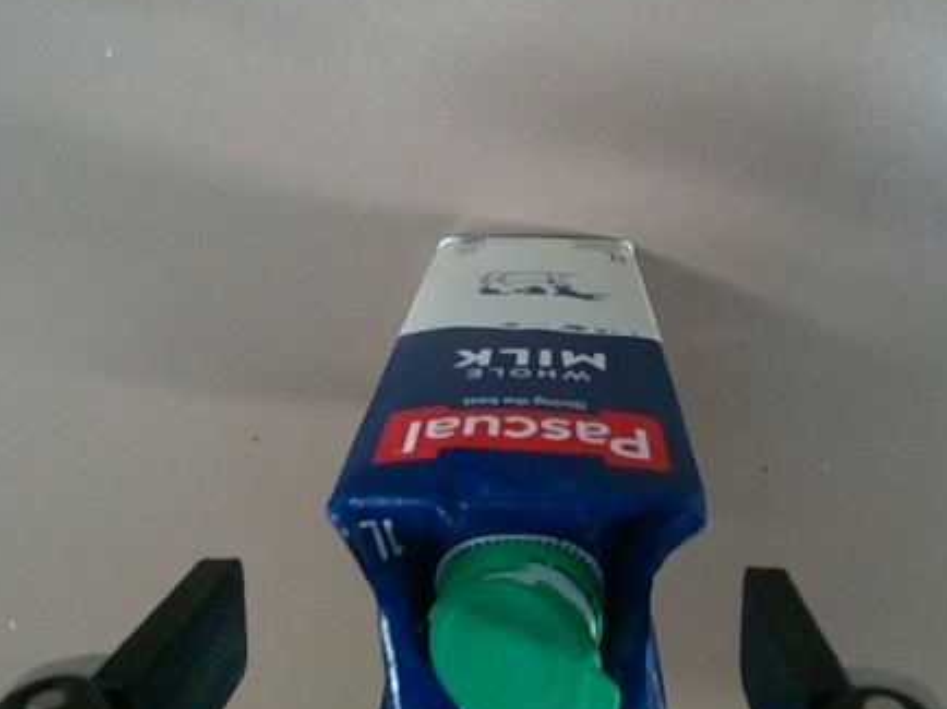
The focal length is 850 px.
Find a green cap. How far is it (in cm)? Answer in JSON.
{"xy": [520, 601], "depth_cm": 13.4}
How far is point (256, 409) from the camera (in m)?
0.35
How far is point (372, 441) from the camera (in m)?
0.17
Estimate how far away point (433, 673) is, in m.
0.15
